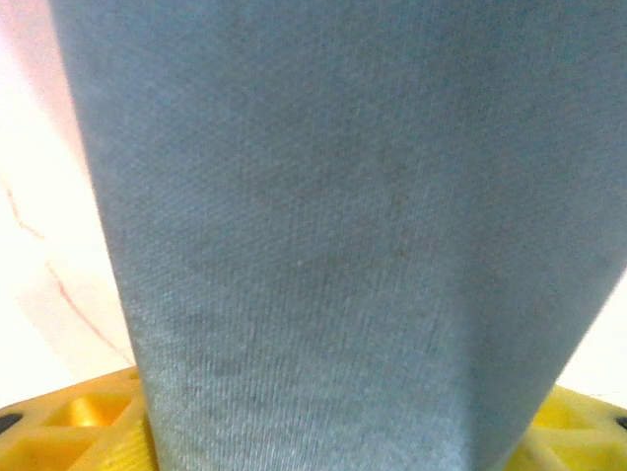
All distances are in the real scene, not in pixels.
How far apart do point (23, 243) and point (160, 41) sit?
0.101 meters

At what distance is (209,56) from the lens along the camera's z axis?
4.3 centimetres

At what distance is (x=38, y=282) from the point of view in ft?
0.394

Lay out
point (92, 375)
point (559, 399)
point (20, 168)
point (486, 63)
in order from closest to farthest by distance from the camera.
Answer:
point (486, 63), point (559, 399), point (20, 168), point (92, 375)

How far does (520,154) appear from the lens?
46 mm

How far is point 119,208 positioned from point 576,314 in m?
0.063

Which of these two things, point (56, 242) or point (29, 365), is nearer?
point (56, 242)

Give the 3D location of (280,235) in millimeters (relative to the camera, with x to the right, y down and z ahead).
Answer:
(-4, 0, 49)

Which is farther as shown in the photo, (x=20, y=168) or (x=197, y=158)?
(x=20, y=168)

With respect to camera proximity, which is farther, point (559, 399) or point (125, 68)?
point (559, 399)

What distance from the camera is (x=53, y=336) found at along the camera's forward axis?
0.431ft

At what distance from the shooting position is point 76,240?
11.0 cm

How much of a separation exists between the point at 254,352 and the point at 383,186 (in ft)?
0.092

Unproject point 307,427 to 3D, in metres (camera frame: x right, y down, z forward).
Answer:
(-0.001, 0.027, 0.055)

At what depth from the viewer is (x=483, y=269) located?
0.050 metres

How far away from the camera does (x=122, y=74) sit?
44 millimetres

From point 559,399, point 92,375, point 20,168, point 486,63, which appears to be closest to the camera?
point 486,63

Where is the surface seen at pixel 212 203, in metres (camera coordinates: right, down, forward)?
(-0.012, -0.004, 0.048)

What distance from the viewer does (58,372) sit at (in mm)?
141

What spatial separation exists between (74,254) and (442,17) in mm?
114

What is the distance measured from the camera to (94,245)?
0.362 ft

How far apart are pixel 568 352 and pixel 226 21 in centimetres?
6.4
